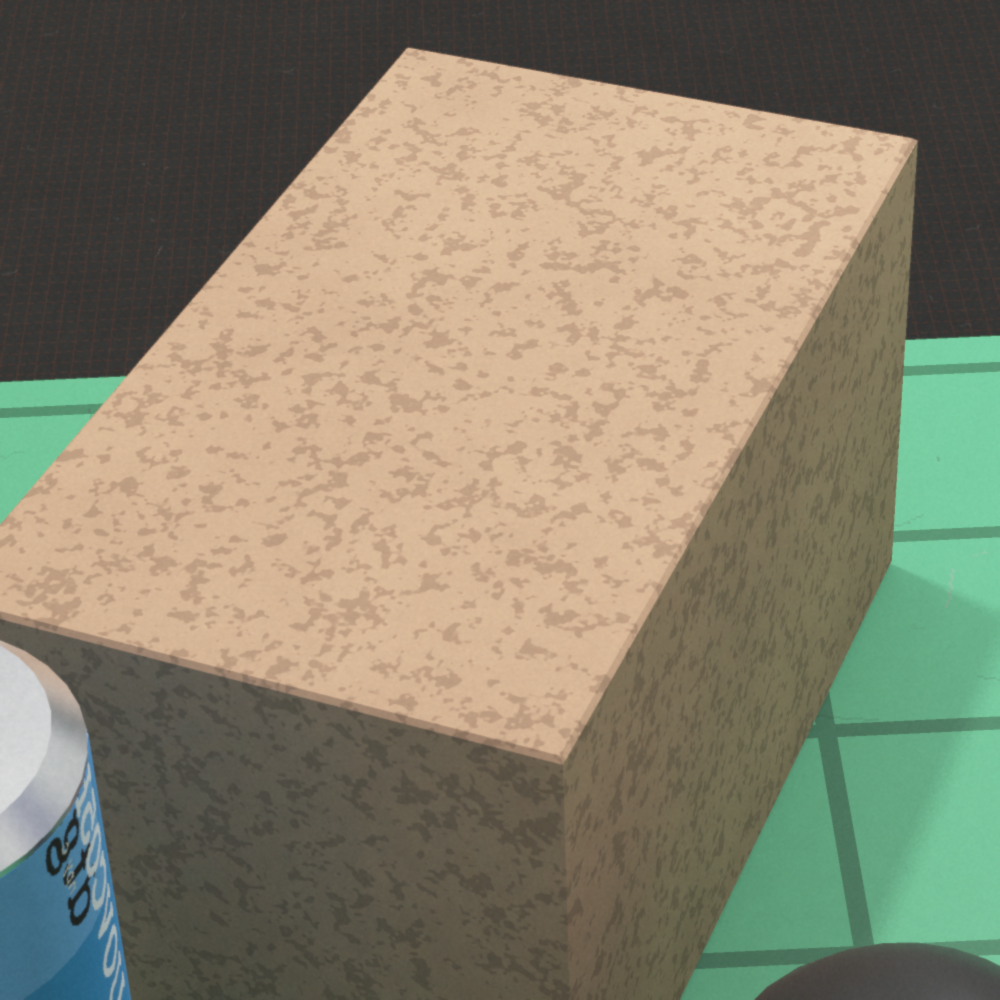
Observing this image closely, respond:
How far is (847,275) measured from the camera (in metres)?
0.510

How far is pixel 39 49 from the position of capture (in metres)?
2.143

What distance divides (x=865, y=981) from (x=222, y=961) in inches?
4.18

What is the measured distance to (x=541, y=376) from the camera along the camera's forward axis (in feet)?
1.591

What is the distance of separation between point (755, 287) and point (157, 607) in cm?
12.3

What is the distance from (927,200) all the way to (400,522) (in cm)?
153.4

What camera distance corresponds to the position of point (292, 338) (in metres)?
0.496

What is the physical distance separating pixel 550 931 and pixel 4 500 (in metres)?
0.229

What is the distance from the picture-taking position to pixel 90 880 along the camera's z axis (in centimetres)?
37.7

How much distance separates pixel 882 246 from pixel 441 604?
13.3cm

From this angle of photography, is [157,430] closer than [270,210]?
Yes

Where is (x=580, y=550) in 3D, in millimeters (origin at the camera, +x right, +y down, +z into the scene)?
(12, 8, 449)

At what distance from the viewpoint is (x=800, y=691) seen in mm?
547

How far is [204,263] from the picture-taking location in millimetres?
1919

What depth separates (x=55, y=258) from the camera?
1.929 m

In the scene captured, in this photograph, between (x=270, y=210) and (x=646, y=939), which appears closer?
(x=646, y=939)

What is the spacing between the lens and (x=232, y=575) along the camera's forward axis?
44.8cm

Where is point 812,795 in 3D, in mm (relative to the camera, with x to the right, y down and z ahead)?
(57, 54, 549)

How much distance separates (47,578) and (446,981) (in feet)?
0.281

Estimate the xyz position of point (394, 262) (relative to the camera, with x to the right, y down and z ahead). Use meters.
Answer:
(-0.018, -0.041, 0.512)
